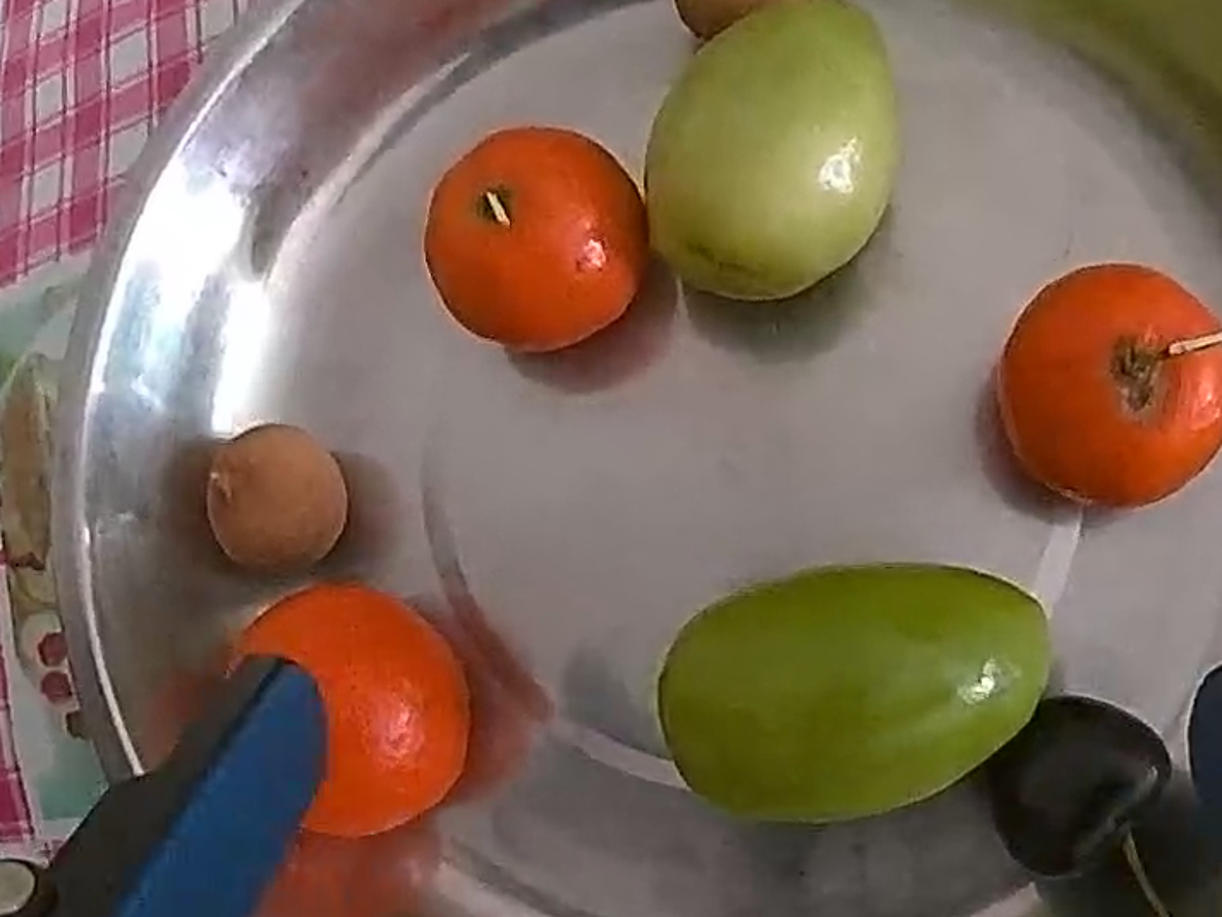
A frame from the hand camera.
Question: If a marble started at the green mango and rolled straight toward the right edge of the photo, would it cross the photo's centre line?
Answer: no

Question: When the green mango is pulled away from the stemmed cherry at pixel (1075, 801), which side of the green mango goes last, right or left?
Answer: right

